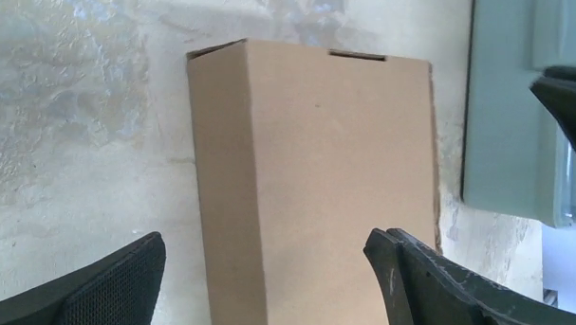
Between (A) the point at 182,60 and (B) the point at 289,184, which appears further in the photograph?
(A) the point at 182,60

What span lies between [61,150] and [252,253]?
109 millimetres

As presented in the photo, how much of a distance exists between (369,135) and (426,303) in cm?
17.5

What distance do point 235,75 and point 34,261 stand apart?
5.19 inches

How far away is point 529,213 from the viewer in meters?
0.43

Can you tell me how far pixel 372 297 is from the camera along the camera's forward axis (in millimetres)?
276

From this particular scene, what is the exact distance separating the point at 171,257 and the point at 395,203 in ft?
0.52

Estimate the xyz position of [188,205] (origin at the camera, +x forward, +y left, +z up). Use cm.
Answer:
(25.0, 6.1, -2.6)

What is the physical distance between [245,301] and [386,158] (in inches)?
5.33

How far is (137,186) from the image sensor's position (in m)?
0.23

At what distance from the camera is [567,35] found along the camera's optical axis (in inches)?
16.06

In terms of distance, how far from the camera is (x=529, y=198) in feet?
1.42

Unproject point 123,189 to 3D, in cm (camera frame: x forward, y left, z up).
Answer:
(22.3, 8.9, -1.5)

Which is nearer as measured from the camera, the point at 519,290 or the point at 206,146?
the point at 206,146

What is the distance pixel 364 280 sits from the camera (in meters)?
0.27

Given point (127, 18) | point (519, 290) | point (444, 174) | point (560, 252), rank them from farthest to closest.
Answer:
point (560, 252)
point (519, 290)
point (444, 174)
point (127, 18)

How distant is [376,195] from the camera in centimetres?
27.7

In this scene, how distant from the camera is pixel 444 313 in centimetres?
9.3

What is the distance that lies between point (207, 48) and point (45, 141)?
0.10m

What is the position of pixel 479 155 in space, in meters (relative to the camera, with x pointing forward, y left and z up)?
(0.483, -0.231, 0.008)

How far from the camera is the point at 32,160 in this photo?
0.19 metres

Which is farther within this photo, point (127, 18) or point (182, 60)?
point (182, 60)

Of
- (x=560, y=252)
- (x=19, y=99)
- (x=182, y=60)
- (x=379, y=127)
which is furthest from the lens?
(x=560, y=252)
